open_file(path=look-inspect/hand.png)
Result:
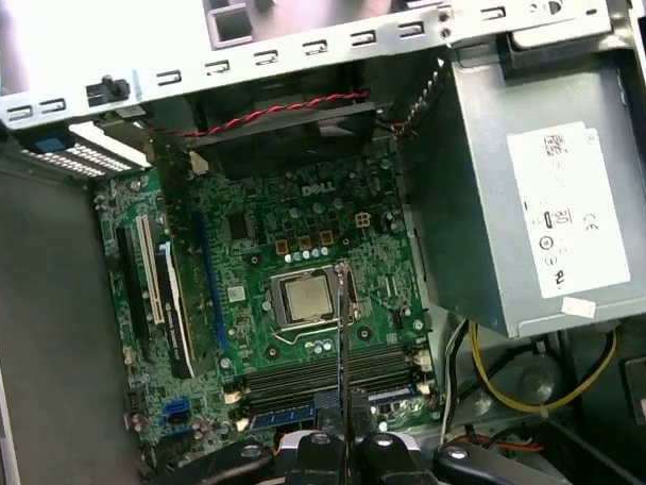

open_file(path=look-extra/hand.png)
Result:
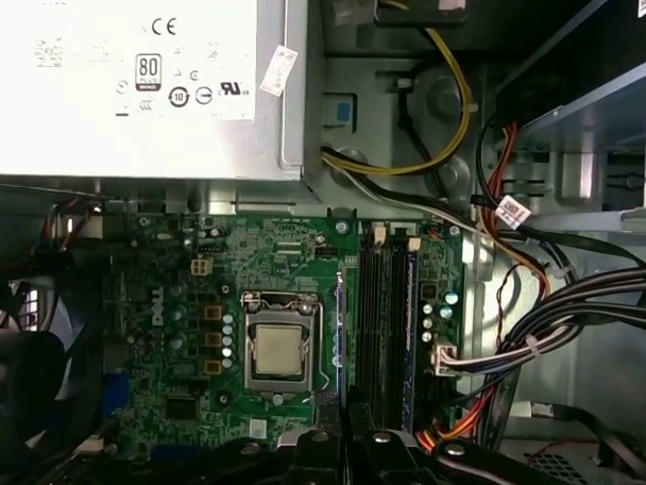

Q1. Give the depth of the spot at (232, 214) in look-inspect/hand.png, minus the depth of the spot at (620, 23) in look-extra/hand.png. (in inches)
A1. 7.3 inches

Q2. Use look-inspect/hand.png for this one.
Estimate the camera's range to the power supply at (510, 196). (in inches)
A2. 7.9 inches

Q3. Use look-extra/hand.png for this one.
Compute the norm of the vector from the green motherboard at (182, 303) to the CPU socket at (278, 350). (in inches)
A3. 2.9 inches

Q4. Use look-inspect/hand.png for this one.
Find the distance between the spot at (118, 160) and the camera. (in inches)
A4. 11.8 inches

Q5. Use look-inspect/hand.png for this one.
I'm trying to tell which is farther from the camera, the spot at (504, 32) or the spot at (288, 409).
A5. the spot at (288, 409)

